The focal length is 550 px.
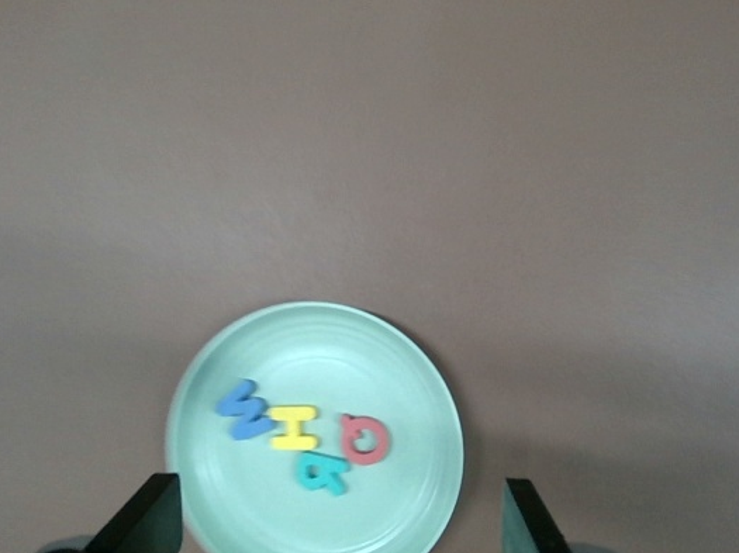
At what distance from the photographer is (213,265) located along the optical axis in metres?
0.40

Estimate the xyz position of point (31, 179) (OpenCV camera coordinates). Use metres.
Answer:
(-0.257, -0.074, 0.419)

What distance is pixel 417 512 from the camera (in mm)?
361

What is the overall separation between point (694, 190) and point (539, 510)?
314 millimetres

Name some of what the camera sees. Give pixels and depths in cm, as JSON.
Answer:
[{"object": "plate", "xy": [393, 519], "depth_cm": 36.6}, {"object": "yellow letter", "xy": [294, 428], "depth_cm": 37.5}, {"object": "teal letter", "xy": [323, 473], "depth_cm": 37.2}, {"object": "red letter", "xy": [365, 439], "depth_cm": 37.5}, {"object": "blue letter", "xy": [244, 411], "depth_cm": 38.0}]

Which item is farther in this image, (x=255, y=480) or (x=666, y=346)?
(x=255, y=480)

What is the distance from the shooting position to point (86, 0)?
421mm

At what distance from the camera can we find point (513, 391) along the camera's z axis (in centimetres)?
36.9

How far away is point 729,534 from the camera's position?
1.140 ft

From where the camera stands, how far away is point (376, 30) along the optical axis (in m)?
0.39

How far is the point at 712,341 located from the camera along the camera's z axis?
1.163 ft

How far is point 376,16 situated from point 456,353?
0.805 ft

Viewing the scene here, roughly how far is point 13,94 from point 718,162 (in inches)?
20.17

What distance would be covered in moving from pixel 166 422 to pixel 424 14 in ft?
1.14

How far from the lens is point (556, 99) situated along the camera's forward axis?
1.230ft

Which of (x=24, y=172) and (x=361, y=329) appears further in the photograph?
(x=24, y=172)

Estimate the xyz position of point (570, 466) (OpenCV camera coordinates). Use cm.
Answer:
(13.7, 12.9, 36.2)
